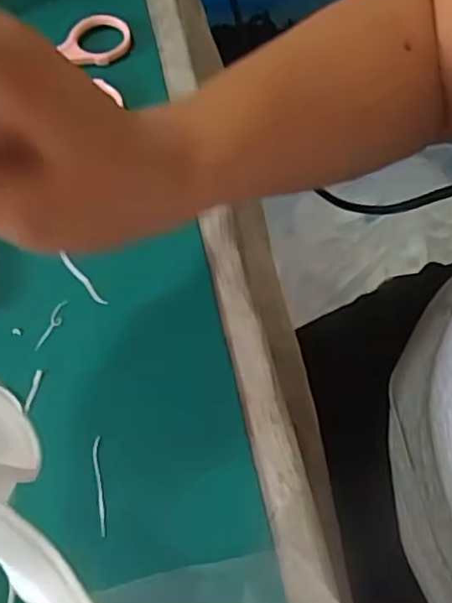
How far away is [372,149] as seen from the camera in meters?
0.340

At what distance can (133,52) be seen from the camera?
38.4 centimetres

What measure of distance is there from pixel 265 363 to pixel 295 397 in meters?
0.125

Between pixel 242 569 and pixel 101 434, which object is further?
pixel 101 434

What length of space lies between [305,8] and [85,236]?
112.0 cm

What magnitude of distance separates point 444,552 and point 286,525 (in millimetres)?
115

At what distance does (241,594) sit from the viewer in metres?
0.296

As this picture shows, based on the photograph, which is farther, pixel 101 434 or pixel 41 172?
pixel 101 434

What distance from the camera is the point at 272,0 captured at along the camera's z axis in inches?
45.13

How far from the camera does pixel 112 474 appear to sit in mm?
318

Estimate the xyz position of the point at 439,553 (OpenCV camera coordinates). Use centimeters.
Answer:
(12.1, 14.3, 36.0)

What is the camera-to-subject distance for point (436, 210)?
0.901 metres

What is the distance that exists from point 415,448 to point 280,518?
11.6 centimetres

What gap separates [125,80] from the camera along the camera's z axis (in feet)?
1.235

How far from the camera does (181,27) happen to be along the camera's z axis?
393 millimetres

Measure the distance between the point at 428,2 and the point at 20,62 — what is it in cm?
23.8

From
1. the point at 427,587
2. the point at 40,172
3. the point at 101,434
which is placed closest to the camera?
the point at 40,172

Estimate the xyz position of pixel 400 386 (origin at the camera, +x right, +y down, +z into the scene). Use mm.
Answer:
(113, 55, 413)

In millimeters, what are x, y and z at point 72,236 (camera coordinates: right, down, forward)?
(-53, -22, 223)

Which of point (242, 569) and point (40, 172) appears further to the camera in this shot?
point (242, 569)

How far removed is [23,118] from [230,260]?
0.168 metres

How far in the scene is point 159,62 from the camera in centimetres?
38.1

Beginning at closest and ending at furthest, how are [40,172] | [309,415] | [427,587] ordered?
[40,172] → [427,587] → [309,415]
